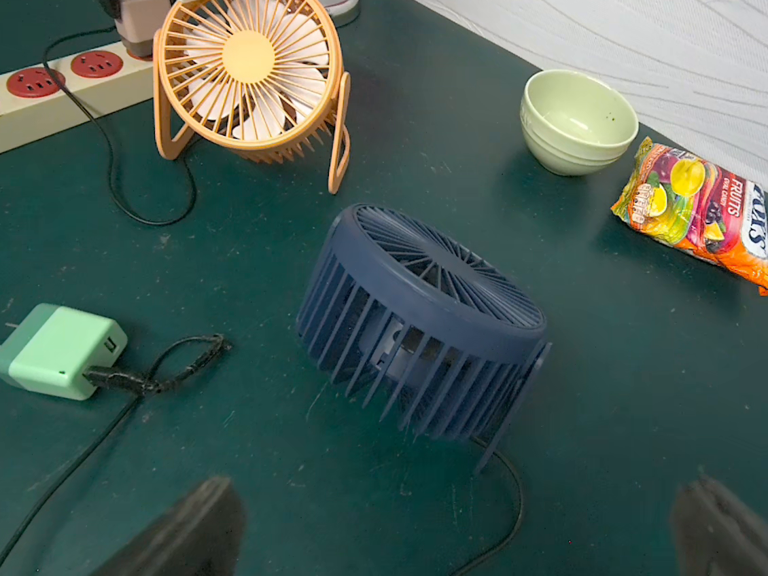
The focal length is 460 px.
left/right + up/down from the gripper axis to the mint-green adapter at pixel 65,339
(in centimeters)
In the gripper frame, pointing the fingers straight at the mint-green adapter at pixel 65,339 calls for a shift of 22.3 cm to the left and 7.1 cm down.
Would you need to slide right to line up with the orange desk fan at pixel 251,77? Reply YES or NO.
NO.
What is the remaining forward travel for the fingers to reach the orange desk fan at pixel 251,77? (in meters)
Roughly 0.309 m.
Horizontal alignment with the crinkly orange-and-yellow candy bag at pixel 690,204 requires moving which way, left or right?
From what I can see, right.
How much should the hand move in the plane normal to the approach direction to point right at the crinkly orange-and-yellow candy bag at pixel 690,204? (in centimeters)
The gripper should go 22.2 cm to the right and 6.9 cm down.
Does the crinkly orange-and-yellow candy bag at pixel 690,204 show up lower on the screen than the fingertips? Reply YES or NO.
NO.
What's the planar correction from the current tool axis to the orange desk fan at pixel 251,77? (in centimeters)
The alignment correction needed for the orange desk fan at pixel 251,77 in gripper coordinates is 15.8 cm to the left and 4.1 cm up.
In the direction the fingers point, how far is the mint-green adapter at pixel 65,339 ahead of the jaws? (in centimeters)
14.8 cm or so.
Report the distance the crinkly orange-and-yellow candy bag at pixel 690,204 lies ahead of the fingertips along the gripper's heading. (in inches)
13.5 in along the approach axis.
